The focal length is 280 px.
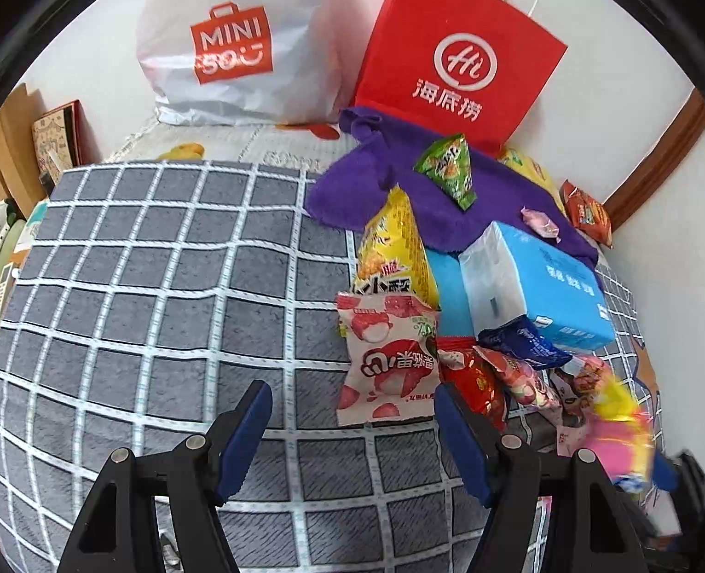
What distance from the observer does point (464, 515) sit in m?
0.115

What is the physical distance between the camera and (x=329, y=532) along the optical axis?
0.323 ft

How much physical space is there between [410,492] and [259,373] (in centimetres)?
10.5

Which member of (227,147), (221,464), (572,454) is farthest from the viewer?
(227,147)

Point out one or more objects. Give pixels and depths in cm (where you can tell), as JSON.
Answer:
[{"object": "white plastic bag", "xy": [239, 57]}, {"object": "grey checked cloth", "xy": [151, 292], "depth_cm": 14.6}, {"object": "red pack", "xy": [473, 384], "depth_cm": 14.5}, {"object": "purple towel", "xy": [442, 215], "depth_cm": 21.2}, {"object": "green packet", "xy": [450, 172], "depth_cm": 27.3}, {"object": "white-and-red lychee snack pack", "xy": [390, 361], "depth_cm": 14.4}]

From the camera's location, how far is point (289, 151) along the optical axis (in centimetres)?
27.3

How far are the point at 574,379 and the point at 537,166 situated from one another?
43.4 cm

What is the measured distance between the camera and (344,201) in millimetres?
208

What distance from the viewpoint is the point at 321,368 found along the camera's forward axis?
0.505 feet

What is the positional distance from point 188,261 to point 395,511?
0.195 m

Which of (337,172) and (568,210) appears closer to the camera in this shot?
(337,172)

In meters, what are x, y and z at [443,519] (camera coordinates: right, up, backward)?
(0.051, -0.127, -0.112)

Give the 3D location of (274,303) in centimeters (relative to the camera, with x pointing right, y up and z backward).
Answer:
(-4.7, -1.0, -16.8)

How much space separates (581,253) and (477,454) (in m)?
0.380

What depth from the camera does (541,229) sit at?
313mm

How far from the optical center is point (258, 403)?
9.3cm

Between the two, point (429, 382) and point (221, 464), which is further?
point (429, 382)

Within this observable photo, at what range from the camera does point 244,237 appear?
0.607 ft
